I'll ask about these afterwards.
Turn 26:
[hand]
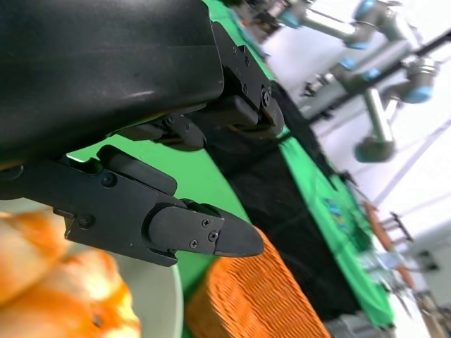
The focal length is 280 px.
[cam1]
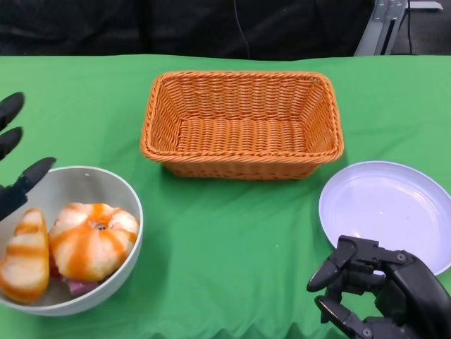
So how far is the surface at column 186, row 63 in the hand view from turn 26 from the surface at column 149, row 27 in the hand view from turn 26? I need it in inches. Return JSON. {"result_in": 0.6}
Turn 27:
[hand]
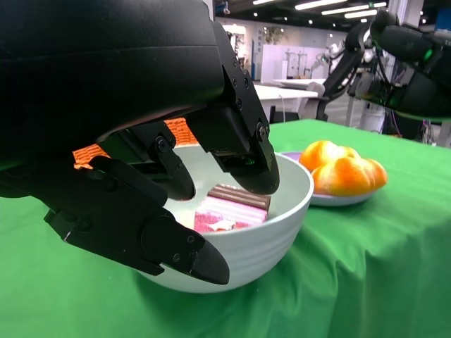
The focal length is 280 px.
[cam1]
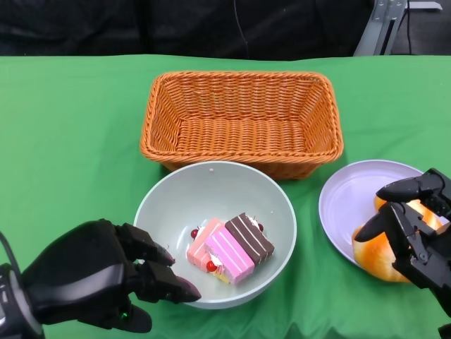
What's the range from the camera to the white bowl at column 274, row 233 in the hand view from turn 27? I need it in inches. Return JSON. {"result_in": 7.3}
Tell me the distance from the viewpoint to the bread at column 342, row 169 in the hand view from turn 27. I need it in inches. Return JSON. {"result_in": 14.2}
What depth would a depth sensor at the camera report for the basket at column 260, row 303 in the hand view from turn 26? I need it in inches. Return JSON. {"result_in": 17.3}
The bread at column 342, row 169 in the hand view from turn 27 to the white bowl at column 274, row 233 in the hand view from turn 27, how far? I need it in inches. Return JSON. {"result_in": 8.6}
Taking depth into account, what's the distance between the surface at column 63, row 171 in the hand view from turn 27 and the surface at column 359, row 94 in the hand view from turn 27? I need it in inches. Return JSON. {"result_in": 11.7}
